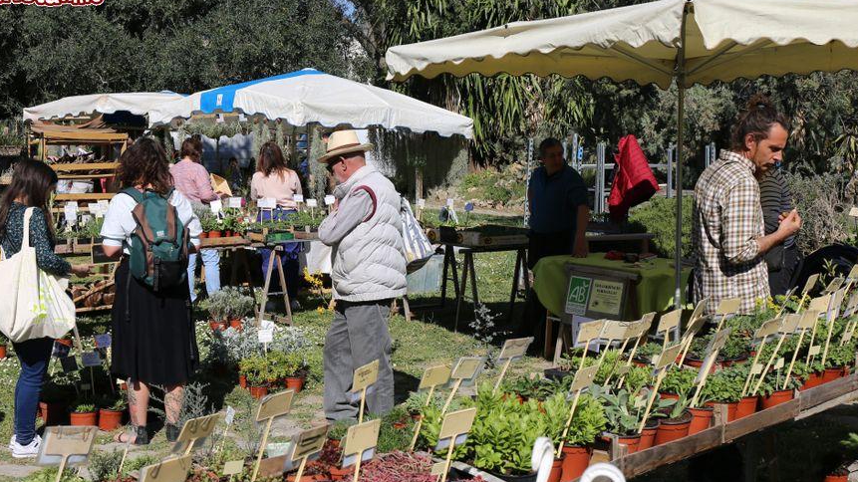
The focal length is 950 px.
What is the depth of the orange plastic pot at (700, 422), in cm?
371.9
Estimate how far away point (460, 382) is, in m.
3.369
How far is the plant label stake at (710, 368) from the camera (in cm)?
371.5
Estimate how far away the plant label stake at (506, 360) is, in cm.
377.9
